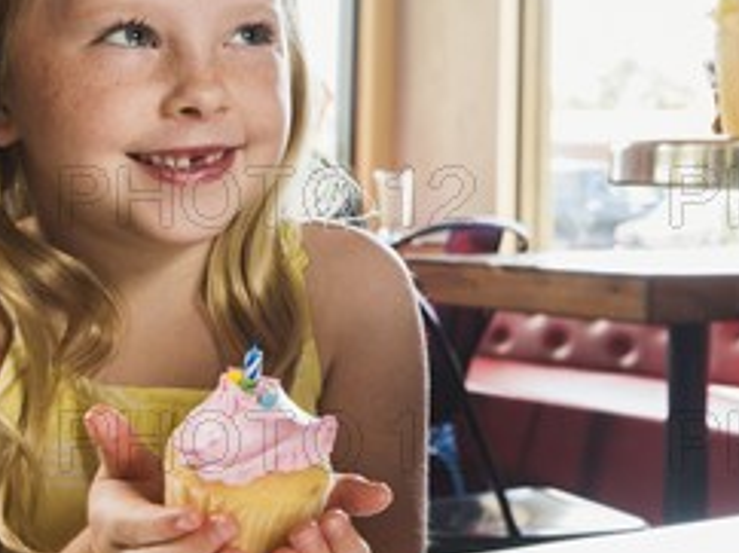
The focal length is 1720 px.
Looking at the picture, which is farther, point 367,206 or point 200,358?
point 367,206

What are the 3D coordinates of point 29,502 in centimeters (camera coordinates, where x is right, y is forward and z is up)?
(-23, 116, -15)

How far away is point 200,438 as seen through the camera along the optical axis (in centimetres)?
82

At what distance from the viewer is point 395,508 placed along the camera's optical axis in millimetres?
1262

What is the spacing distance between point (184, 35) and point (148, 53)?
0.03m

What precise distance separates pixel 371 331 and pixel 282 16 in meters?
0.25

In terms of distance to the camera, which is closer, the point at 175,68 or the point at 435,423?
the point at 175,68

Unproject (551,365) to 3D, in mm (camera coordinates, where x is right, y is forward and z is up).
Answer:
(540, 5165, -261)

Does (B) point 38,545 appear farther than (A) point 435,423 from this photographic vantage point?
No

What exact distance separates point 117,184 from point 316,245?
0.22 meters

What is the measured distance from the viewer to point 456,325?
368 cm

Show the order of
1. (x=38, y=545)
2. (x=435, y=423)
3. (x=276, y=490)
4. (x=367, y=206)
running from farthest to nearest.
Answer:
(x=367, y=206) > (x=435, y=423) > (x=38, y=545) > (x=276, y=490)

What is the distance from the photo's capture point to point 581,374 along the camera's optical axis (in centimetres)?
496

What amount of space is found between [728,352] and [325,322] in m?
3.64

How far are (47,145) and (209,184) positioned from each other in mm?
119

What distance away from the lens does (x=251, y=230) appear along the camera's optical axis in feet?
4.17

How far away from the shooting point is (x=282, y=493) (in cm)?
82

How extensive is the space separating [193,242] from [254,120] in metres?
0.11

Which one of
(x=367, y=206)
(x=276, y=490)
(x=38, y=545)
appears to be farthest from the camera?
(x=367, y=206)

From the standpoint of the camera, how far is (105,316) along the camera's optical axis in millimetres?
1227

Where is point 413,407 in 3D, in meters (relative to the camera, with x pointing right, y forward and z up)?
(0.03, 1.31, -0.10)

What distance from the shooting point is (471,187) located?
20.3 ft

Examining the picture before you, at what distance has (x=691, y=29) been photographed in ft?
18.2
